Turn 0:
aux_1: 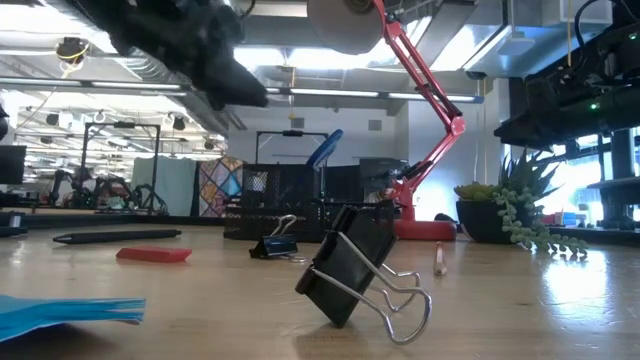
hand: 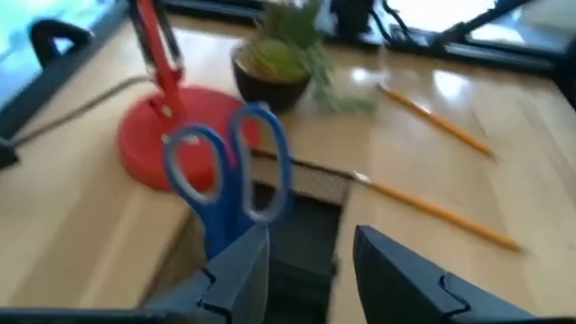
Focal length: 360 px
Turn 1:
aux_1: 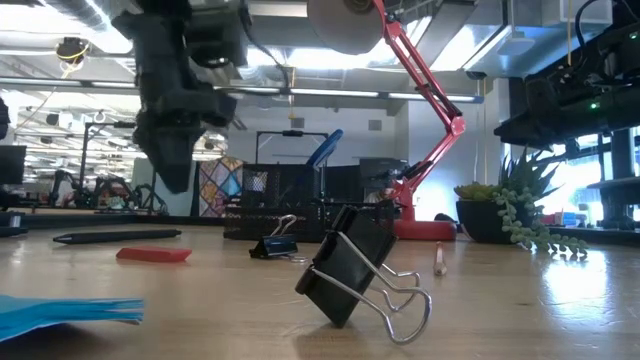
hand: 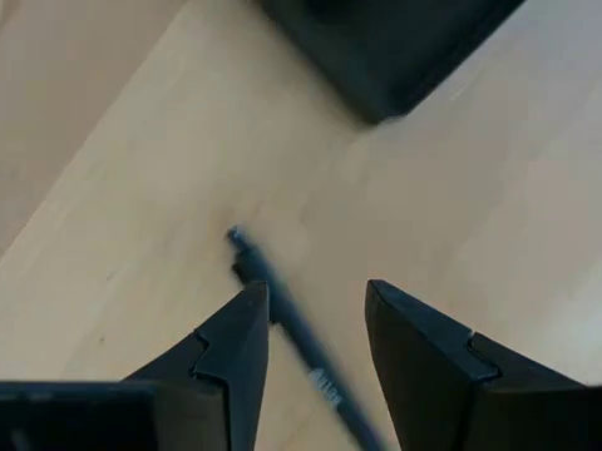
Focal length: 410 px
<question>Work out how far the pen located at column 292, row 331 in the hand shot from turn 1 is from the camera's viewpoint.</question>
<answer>Roughly 16.4 cm</answer>
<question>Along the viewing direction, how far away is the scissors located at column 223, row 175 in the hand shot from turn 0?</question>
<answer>Roughly 20.6 cm</answer>
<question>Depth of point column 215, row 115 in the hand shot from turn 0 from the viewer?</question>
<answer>Roughly 38.7 cm</answer>
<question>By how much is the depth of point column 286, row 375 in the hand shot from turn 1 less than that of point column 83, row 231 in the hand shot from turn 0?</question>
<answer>12.8 cm</answer>
